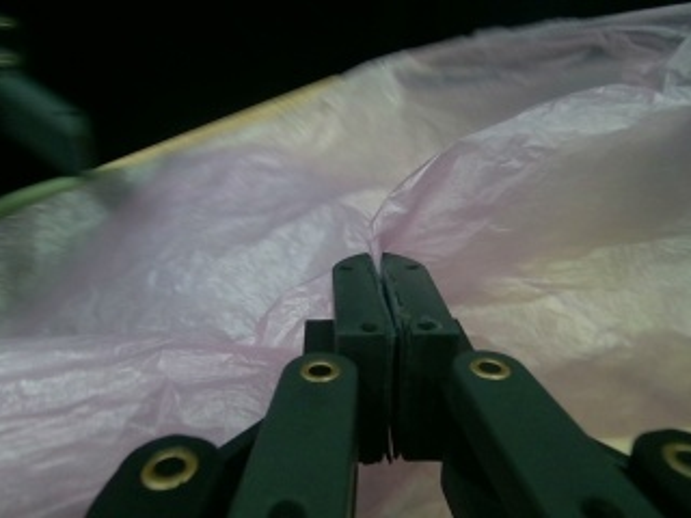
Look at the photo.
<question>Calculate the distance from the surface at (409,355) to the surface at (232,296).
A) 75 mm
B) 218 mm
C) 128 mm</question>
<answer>C) 128 mm</answer>
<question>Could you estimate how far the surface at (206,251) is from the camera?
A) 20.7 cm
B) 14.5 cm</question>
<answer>A) 20.7 cm</answer>
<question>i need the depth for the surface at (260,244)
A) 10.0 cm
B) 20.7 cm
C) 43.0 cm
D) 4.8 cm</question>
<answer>B) 20.7 cm</answer>
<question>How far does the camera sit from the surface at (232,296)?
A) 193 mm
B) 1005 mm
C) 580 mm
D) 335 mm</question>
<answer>A) 193 mm</answer>
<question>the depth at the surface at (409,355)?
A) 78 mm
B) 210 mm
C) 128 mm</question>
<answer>A) 78 mm</answer>
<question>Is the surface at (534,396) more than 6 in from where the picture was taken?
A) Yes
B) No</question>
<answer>B) No</answer>
